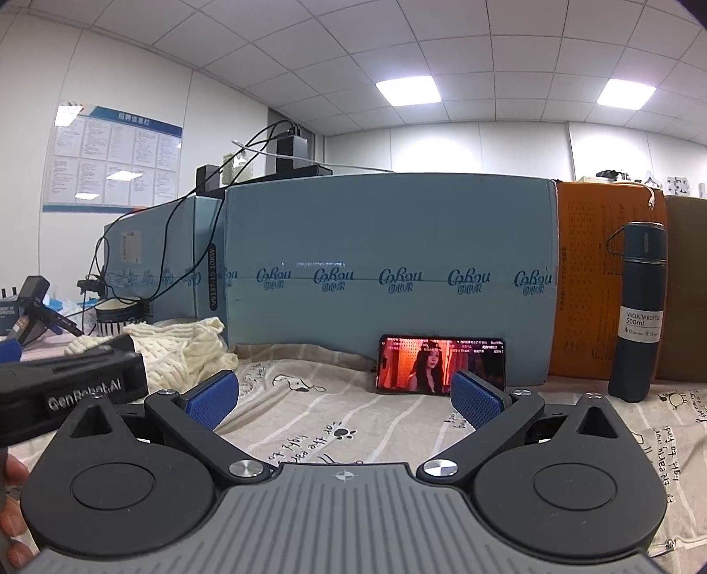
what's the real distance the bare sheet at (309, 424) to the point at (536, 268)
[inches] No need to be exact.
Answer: 13 in
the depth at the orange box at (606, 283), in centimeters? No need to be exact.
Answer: 34 cm
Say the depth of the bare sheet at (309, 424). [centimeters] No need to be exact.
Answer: 31 cm
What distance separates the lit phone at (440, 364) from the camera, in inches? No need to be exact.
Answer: 15 in
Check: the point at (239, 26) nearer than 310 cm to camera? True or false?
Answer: true
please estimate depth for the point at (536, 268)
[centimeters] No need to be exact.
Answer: 36 cm
